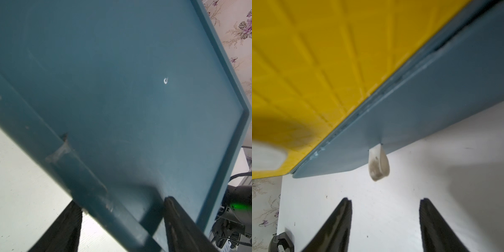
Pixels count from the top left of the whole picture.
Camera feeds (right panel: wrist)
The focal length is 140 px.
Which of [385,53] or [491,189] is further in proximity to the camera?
[491,189]

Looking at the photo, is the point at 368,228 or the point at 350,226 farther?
the point at 368,228

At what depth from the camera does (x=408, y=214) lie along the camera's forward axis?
122mm

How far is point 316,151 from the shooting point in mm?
99

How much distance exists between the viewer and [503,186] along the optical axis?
0.257ft

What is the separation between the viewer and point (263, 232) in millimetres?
517

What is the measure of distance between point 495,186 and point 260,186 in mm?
681

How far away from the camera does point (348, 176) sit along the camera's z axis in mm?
197

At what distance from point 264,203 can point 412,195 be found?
2.075 ft

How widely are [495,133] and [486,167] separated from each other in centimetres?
2.0

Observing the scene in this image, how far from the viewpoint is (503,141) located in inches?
3.13

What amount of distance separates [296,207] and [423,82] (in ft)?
1.40

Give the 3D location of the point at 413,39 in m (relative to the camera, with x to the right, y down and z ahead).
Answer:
(0.011, -0.024, 0.042)

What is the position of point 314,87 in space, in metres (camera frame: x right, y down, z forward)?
(-0.022, -0.012, 0.049)

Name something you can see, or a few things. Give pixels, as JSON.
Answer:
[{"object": "bottom blue drawer", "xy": [441, 98]}]

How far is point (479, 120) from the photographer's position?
89 mm

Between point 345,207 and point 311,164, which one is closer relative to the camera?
point 345,207

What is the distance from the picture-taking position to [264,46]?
0.121 ft
